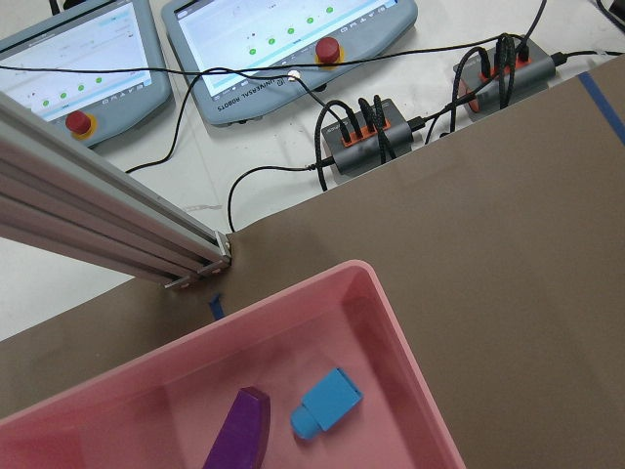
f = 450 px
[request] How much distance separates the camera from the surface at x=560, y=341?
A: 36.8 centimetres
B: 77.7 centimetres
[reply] A
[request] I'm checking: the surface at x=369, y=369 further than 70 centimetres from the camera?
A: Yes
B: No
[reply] B
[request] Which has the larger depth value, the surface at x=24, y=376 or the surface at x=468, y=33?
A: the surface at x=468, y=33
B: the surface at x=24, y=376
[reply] A
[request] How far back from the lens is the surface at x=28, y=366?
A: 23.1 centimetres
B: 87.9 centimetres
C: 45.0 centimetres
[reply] C
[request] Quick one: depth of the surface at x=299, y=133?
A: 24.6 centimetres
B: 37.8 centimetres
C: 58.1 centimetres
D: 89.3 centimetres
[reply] C
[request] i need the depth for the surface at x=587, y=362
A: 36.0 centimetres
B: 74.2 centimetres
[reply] A
